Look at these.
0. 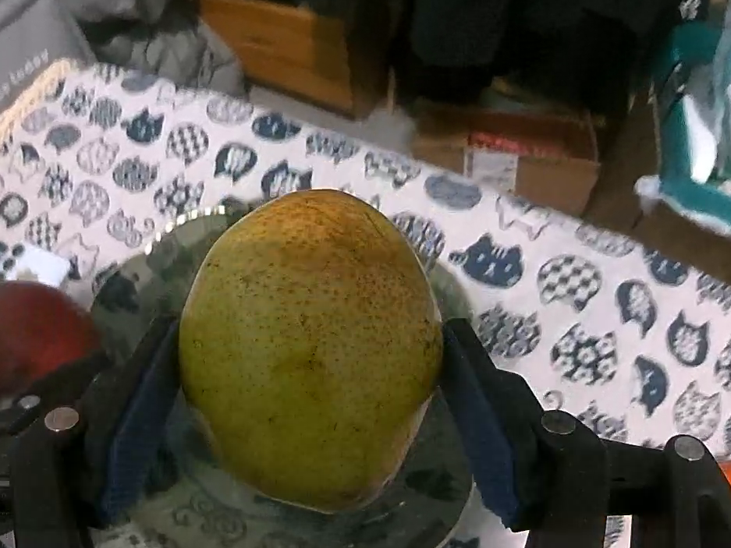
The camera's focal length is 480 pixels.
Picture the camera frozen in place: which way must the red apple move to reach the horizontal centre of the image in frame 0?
right

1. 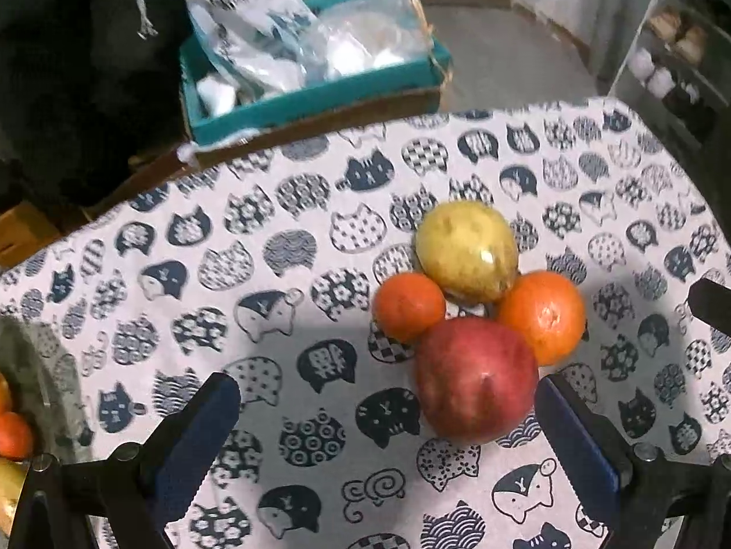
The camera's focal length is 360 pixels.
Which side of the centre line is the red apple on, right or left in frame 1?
right

